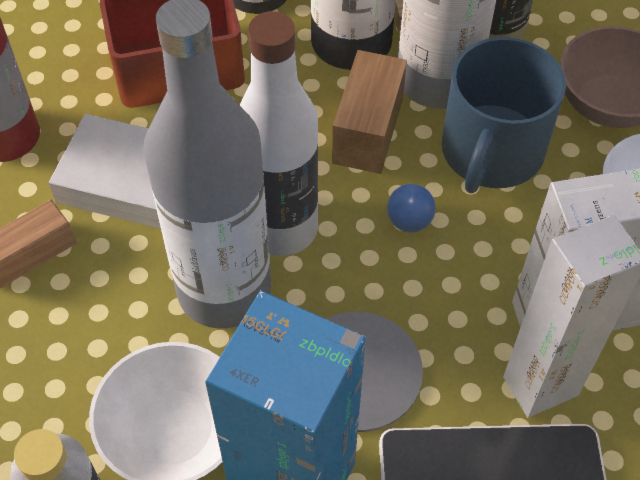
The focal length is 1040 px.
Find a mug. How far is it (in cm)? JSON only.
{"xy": [506, 94], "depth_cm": 91.4}
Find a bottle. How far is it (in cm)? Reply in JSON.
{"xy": [206, 177], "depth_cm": 65.2}
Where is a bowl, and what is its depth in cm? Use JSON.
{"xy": [157, 414], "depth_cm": 77.1}
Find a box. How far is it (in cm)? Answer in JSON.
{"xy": [572, 313], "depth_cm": 63.7}
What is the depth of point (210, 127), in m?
0.634
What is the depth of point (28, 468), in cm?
64.3
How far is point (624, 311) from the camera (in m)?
0.788
